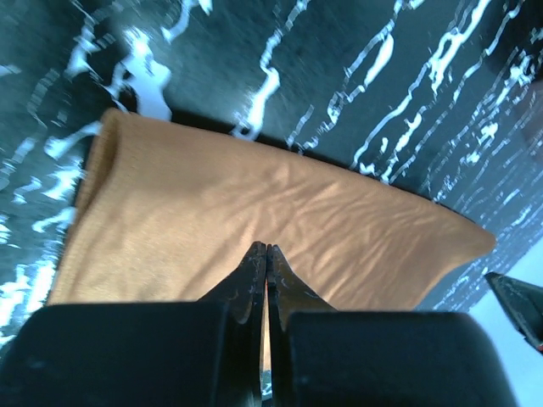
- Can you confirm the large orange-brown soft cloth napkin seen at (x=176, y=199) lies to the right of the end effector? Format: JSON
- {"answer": false}
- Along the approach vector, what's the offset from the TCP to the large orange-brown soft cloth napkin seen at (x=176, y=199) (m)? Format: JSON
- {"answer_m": 0.031}
